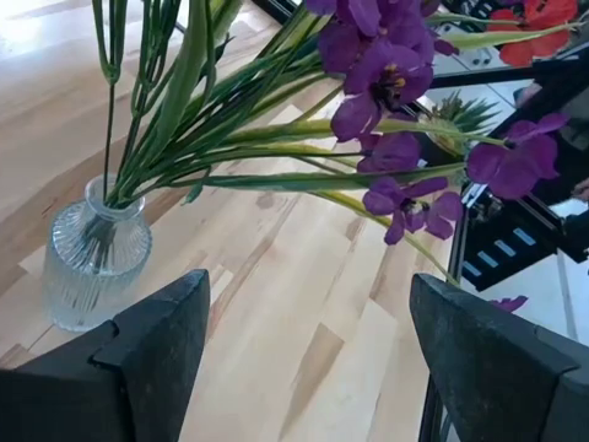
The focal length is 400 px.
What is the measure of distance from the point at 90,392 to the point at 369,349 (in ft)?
1.253

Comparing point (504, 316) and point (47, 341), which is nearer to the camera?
point (504, 316)

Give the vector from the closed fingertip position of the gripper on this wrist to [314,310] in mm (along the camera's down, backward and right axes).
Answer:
(68, -285, 14)

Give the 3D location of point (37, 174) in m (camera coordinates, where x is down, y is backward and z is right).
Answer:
(-0.039, -0.329, -0.219)

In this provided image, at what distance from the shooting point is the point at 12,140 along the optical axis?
0.335m

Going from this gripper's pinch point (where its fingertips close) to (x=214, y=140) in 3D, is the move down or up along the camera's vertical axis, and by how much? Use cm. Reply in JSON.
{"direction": "up", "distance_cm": 5.5}

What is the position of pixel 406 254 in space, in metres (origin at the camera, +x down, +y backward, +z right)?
(0.044, -0.520, 0.145)

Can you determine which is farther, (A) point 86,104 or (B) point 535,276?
(B) point 535,276

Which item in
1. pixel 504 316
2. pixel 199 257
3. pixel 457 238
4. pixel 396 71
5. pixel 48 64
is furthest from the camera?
pixel 457 238

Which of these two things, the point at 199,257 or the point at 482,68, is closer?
the point at 199,257

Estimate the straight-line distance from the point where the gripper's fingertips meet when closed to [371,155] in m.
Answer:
0.074

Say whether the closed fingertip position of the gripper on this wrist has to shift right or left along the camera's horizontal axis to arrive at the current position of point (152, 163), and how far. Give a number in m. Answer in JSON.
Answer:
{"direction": "left", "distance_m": 0.074}

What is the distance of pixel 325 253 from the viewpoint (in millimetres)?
448

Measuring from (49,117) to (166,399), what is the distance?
38.2 centimetres

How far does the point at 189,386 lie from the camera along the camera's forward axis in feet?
0.293

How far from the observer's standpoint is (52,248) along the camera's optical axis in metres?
0.223

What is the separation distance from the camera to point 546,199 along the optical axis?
816 mm

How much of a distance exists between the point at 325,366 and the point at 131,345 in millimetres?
326

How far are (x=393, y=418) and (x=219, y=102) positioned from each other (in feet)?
1.081

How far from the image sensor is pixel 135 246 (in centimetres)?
24.2

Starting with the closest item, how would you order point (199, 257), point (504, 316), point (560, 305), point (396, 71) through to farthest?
1. point (504, 316)
2. point (396, 71)
3. point (199, 257)
4. point (560, 305)

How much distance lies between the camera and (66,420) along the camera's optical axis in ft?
0.148

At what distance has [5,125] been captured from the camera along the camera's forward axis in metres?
0.339

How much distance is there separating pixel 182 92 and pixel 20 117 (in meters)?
0.286

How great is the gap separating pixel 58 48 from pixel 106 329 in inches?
18.37

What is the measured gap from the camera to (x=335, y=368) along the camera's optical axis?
368 millimetres

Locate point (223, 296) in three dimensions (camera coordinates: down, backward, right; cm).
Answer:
(6.7, -35.2, -6.3)
